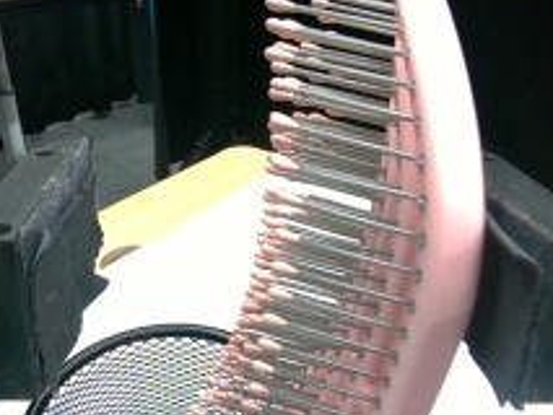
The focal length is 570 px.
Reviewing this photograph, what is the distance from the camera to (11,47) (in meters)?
2.05

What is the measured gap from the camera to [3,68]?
5.087 feet

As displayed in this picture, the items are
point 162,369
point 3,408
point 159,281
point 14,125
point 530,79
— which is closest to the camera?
point 162,369

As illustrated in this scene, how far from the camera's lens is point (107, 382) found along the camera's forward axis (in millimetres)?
199

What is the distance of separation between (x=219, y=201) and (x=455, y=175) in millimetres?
427

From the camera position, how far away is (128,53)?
8.155ft

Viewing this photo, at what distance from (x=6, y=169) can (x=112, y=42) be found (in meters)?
0.74

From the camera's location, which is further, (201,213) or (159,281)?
(201,213)

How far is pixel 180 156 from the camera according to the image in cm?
155.1

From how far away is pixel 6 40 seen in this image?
2.02 m

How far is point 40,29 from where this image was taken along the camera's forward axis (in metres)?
2.12

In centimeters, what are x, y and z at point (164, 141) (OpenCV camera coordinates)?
(-30.5, -18.0, 151.0)

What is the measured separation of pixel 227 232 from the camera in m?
0.46

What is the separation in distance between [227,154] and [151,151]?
5.233 ft

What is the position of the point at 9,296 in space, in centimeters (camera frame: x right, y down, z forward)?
(-3.7, 1.2, 7.4)

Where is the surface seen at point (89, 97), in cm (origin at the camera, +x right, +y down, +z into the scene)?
(-82.4, -48.6, 240.6)

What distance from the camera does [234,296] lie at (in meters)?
0.39

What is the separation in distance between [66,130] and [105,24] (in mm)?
485

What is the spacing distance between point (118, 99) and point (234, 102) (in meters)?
1.24

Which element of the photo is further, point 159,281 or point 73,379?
point 159,281

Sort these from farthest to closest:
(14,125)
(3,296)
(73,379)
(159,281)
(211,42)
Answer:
(14,125), (211,42), (159,281), (73,379), (3,296)

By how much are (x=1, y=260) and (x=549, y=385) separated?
7.8 centimetres

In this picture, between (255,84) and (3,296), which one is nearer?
(3,296)
